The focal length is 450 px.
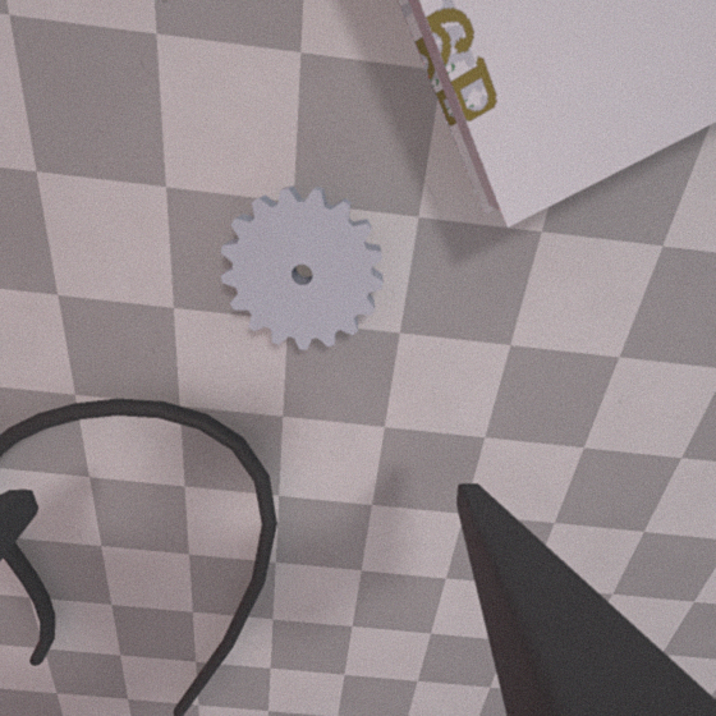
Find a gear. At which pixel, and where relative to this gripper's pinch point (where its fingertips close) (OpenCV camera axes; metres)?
[311,246], offset (0.016, -0.065, 0.008)

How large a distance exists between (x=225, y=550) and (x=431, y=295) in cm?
13.1

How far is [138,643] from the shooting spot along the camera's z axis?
20.9cm

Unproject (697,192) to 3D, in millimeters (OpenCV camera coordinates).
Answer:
(92, -45, 123)

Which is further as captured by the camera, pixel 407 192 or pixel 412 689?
pixel 412 689

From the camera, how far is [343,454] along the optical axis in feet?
0.531

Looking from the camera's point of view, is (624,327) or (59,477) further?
(59,477)

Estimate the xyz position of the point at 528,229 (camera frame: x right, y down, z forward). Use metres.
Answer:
(0.048, -0.036, 0.128)

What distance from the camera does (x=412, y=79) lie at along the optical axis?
113mm

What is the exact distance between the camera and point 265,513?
6.55 inches

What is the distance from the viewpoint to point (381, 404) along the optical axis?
15.3 cm

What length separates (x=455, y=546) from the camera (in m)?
0.180

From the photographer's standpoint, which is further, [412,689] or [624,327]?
[412,689]

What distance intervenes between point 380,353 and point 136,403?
82 mm

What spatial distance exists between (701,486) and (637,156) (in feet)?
0.424

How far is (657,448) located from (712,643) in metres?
0.117

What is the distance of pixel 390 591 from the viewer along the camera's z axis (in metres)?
0.191

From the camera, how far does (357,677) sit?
8.52 inches
